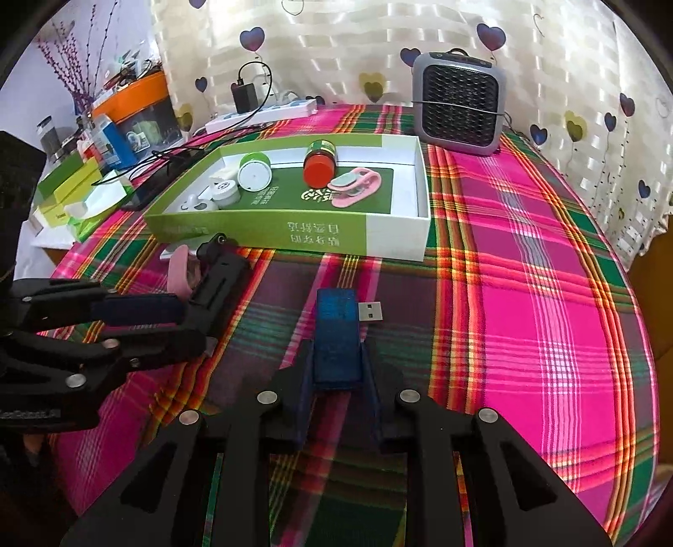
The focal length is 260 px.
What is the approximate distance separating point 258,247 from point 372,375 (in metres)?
0.13

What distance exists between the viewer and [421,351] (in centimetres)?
12.5

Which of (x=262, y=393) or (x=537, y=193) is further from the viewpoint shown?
(x=537, y=193)

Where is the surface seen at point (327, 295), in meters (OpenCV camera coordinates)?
(-0.004, 0.007, 0.134)

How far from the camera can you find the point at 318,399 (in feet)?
0.38

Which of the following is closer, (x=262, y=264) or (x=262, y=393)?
(x=262, y=393)

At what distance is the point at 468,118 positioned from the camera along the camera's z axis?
0.23 m

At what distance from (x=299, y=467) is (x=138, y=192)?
0.42 meters

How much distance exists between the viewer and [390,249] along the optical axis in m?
0.16

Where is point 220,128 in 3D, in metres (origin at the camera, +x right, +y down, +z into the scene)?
(-0.253, -0.340, 0.461)

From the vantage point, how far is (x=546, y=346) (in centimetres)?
11.2

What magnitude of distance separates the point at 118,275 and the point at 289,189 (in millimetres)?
195

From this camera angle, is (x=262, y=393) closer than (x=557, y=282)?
Yes

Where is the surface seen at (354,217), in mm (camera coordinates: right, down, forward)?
(12, -37, 145)

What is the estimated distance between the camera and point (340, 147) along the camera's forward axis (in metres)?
0.25

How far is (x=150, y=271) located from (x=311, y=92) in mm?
521

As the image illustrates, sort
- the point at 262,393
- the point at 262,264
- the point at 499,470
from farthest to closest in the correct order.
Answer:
the point at 262,264 → the point at 262,393 → the point at 499,470

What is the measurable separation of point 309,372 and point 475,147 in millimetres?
316

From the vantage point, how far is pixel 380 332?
13.5 centimetres

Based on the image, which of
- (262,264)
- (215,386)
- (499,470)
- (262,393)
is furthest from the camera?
(262,264)

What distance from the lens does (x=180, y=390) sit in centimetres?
12.0

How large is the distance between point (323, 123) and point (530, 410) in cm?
46.5

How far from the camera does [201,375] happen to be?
12.6cm
